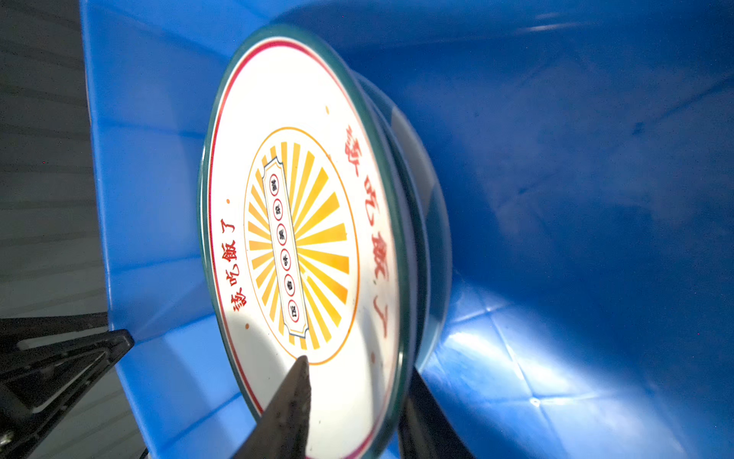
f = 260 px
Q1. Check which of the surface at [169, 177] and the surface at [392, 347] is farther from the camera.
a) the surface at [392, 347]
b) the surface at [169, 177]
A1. b

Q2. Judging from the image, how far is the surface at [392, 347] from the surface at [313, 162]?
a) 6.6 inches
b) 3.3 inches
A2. b

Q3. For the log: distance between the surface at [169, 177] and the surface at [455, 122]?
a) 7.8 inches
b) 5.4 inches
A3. a

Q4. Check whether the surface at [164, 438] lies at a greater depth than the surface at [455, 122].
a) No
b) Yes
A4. b

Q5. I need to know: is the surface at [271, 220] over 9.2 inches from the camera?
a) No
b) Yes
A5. a

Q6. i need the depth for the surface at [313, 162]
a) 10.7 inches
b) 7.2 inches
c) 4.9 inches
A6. c

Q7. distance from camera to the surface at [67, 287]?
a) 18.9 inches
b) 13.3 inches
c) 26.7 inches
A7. a

